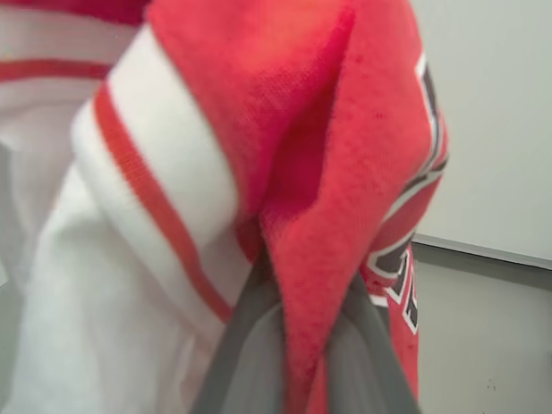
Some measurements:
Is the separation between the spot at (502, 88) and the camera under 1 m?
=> Yes.
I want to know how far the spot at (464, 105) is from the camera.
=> Roughly 0.707 m.
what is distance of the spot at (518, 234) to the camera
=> Roughly 0.771 m.
